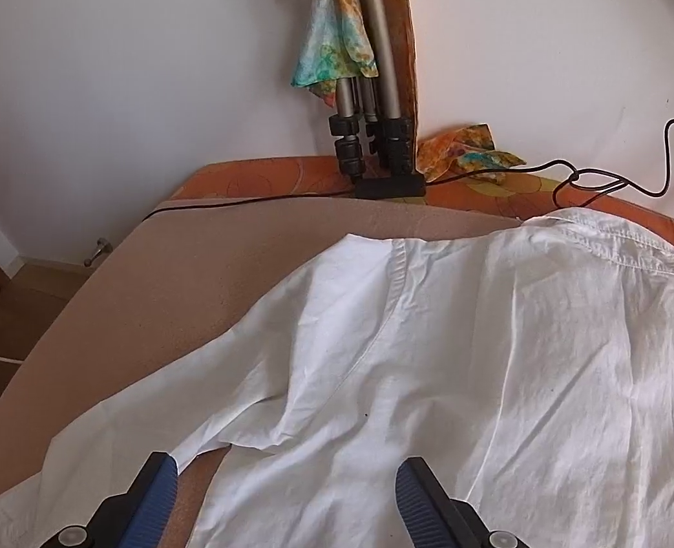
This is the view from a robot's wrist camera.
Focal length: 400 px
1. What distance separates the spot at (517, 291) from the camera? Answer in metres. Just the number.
0.239
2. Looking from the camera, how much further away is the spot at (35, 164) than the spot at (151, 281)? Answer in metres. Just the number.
0.348
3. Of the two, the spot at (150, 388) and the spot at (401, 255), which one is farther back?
spot at (401, 255)
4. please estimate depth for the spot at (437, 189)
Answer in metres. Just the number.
0.367
